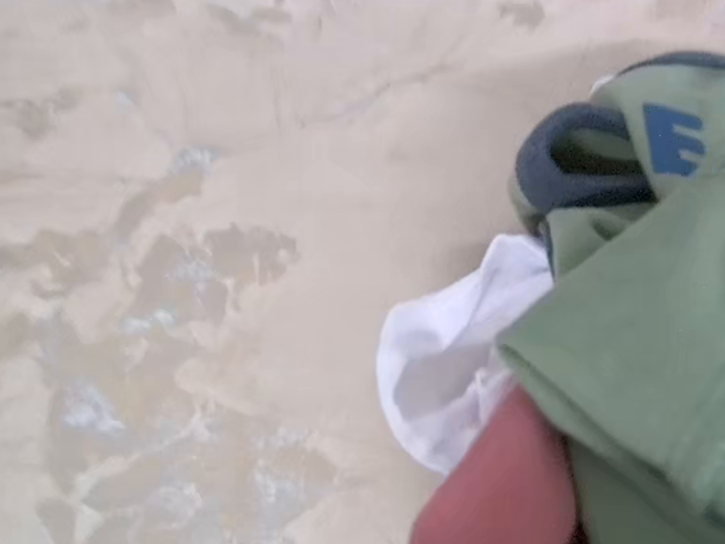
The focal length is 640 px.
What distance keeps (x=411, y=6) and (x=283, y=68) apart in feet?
0.22

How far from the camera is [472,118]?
0.919ft

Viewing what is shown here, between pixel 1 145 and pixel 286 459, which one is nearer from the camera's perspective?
pixel 286 459

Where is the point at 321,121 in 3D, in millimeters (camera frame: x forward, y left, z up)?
(292, 15, 62)

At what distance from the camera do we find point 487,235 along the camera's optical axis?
256 millimetres

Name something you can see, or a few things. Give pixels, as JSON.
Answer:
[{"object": "cloth", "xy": [488, 506]}]

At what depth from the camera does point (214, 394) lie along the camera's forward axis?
0.821 feet

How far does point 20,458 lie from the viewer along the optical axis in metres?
0.25

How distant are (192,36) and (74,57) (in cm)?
5.3

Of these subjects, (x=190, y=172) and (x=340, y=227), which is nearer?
(x=340, y=227)

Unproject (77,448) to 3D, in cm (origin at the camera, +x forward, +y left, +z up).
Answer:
(25.2, 9.4, -5.7)

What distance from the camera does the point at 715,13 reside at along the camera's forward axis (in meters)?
0.28

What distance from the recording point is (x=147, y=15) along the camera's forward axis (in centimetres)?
33.3

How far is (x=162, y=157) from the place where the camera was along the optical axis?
29.8 cm

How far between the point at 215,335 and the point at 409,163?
0.10 metres

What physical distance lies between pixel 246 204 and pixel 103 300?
0.203 feet

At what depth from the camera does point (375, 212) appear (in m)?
0.27

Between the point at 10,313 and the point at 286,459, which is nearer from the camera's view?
the point at 286,459
